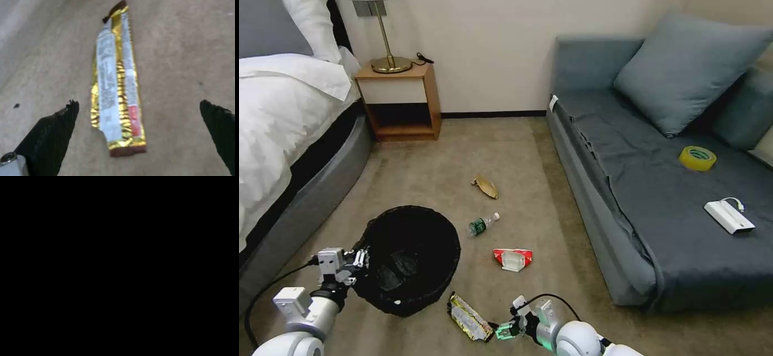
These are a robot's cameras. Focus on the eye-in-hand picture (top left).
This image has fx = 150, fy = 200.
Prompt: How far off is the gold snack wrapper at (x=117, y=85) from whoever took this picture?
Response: Somewhere near 22.6 cm.

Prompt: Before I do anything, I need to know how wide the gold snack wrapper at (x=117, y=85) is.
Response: Roughly 7.3 cm.

